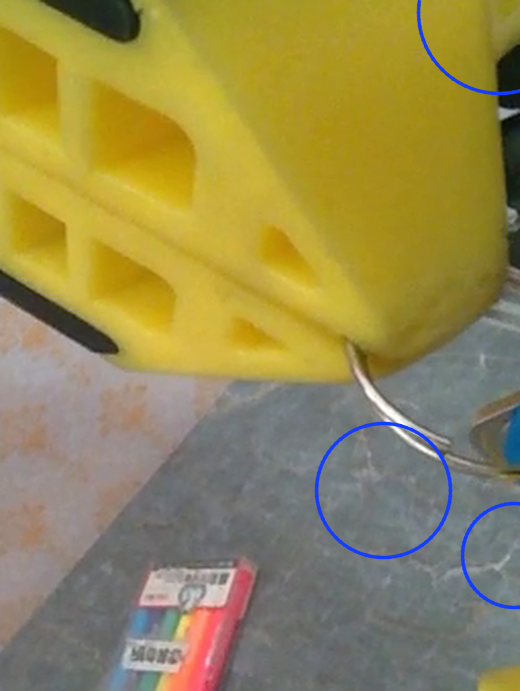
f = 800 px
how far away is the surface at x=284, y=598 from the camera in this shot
About 51.1 cm from the camera.

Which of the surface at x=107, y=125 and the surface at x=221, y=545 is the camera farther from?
I'd go with the surface at x=221, y=545.

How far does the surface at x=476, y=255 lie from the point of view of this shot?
I'd say 7.3 cm.

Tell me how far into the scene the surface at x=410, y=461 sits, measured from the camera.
The camera is 52.3 cm from the surface at x=410, y=461.

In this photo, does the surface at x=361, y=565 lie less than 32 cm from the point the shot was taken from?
No.

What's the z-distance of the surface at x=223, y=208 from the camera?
About 6.8 cm from the camera.

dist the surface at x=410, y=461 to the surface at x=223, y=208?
Somewhere around 47.4 cm.

